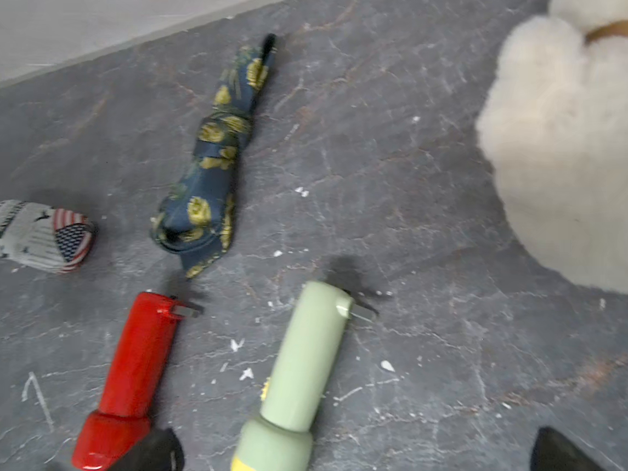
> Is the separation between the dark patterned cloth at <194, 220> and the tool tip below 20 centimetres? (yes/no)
No.
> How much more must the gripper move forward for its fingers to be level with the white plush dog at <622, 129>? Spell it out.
Eight centimetres.
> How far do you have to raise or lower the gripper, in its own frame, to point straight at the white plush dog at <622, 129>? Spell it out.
Up: six centimetres.
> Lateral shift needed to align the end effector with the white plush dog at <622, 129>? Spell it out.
Right: ten centimetres.
